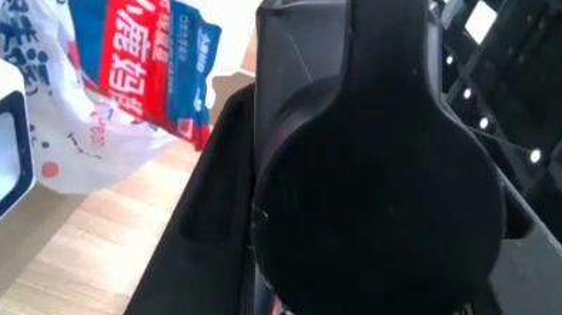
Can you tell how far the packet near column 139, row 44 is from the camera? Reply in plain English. The estimated depth of the packet near column 139, row 44 from the camera is 37.3 cm.
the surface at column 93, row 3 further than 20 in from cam no
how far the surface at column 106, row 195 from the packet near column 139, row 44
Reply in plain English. The packet near column 139, row 44 lies at a distance from the surface at column 106, row 195 of about 40.8 cm.
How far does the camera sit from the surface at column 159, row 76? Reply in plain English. The camera sees the surface at column 159, row 76 at a depth of 38.5 cm.
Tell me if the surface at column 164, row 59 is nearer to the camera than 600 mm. yes
